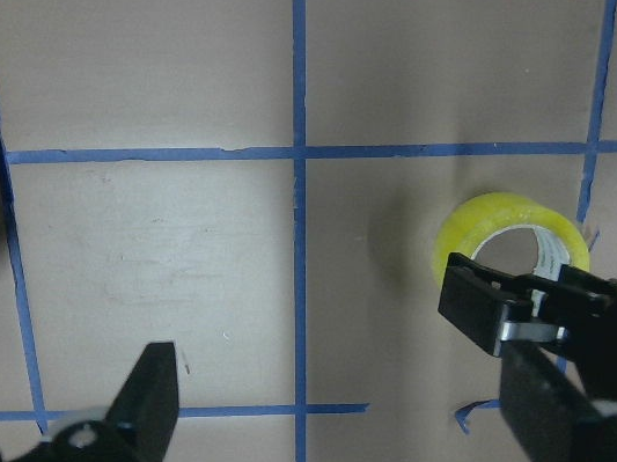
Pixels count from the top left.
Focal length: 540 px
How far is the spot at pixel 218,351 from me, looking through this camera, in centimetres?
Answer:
48.1 centimetres.
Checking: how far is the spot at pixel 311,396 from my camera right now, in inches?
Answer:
19.6 inches.
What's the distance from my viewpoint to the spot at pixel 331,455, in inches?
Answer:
20.3 inches.
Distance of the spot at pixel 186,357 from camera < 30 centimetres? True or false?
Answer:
False.
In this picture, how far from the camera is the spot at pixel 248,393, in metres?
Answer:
0.494 metres.
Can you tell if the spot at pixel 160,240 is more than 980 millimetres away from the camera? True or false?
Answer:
False.
